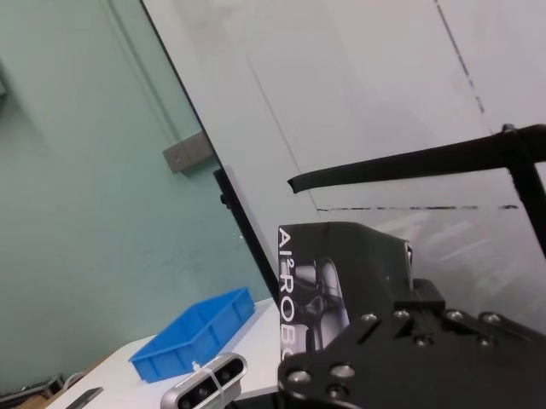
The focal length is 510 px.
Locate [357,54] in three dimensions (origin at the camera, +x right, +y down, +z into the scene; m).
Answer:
(0.046, -0.094, 0.309)

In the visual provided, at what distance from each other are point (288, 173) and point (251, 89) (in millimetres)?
93

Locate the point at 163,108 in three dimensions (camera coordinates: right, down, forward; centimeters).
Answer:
(-36.9, -32.4, 163.3)

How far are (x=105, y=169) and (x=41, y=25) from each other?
505mm

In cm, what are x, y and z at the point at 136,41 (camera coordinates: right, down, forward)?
(-44.3, -52.2, 159.5)

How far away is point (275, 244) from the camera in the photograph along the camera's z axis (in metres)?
0.818

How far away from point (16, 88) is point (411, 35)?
1874 millimetres

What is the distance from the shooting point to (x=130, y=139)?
5.619 feet

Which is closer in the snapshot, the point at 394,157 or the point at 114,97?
the point at 394,157

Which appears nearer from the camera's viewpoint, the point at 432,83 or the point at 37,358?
the point at 432,83

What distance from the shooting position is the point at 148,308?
191.9 cm

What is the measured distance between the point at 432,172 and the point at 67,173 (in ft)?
5.829

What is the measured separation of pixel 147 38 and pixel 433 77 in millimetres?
1482

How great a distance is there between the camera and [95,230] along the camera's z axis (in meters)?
1.886

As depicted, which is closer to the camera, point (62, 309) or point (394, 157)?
point (394, 157)

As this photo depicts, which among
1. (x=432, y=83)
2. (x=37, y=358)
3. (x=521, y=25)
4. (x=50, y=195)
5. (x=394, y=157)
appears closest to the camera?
(x=521, y=25)

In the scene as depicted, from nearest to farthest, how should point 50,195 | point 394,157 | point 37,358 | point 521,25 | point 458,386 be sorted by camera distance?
point 458,386 < point 521,25 < point 394,157 < point 50,195 < point 37,358

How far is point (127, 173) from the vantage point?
1.759 metres

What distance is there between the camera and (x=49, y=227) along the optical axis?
6.445ft

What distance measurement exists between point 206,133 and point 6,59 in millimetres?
1339

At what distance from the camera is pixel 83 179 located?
72.20 inches

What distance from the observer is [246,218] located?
84.5 cm

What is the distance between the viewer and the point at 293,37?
0.376 meters
